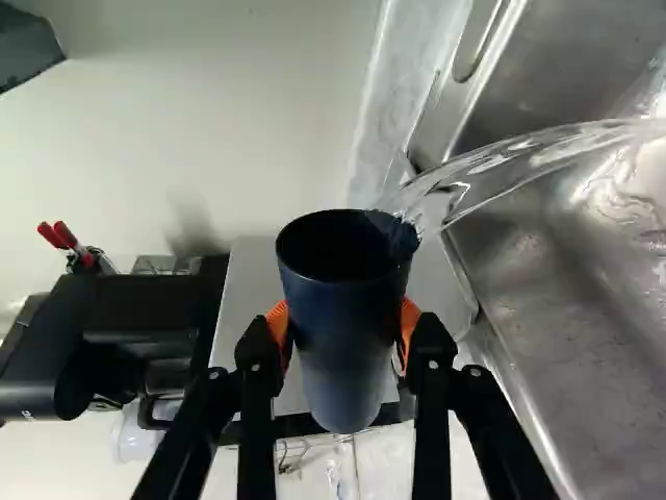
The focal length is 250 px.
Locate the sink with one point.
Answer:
(553, 314)

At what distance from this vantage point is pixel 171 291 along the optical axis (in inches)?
18.39

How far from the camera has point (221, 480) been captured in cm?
79.5

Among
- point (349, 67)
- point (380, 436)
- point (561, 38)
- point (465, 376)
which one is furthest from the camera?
point (380, 436)

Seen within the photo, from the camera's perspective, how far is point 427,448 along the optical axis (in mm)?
89

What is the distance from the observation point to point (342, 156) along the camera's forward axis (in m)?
0.492

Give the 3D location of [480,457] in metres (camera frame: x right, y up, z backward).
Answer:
(0.057, -0.082, -0.101)

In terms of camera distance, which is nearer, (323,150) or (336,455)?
(323,150)

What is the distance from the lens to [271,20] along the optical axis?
32.7 cm

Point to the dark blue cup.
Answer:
(343, 302)

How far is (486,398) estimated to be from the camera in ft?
0.351

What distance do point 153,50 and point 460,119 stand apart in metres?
0.426

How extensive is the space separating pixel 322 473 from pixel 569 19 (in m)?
1.155

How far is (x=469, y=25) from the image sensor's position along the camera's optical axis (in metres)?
0.280

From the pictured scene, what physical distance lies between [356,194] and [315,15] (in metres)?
0.285

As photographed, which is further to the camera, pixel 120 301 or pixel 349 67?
pixel 120 301

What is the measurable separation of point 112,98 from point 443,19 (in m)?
0.494

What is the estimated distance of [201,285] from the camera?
0.483 metres

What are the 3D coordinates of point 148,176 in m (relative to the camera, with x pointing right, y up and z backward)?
(-0.379, 0.162, -0.481)
